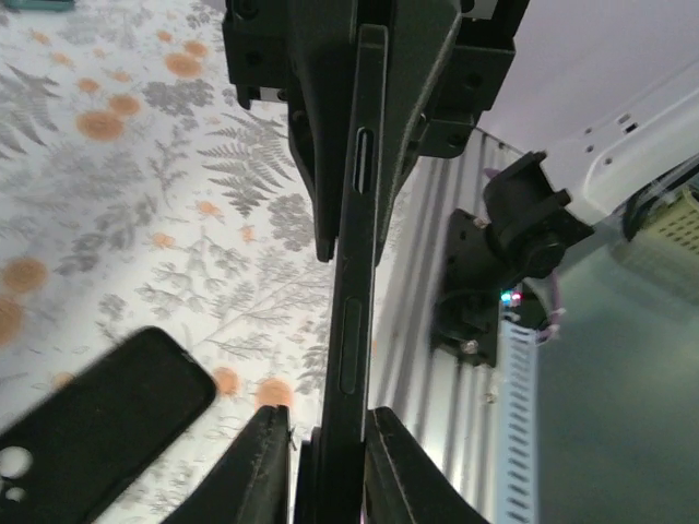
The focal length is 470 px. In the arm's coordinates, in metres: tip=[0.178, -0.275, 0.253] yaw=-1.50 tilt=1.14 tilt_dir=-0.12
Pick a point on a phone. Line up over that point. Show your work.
Phone: at (54, 469)
Going straight down, the gripper lands at: (326, 431)
Offset right in the picture: about -0.076 m
Offset up in the picture: about 0.041 m (measured in the arm's xy plane; from this camera angle, the point appears below the landing spot)
Picture right, in the arm's axes = (cos(yaw), sin(yaw)) = (cos(-1.50), sin(-1.50)) = (0.071, -0.997)
Picture up, in the arm's axes = (-sin(yaw), cos(yaw)) = (0.997, 0.071)
Move = offset right * picture right + offset up * picture up = -0.076 * (0.071, -0.997) + 0.041 * (0.997, 0.071) = (0.035, 0.079) m
Target = tip + move = (0.178, -0.275) + (0.035, 0.079) = (0.213, -0.196) m
Distance to move = sqrt(0.035^2 + 0.079^2) = 0.086 m
Lined up to begin with (within 0.02 m)? 0.086 >= 0.02, so no
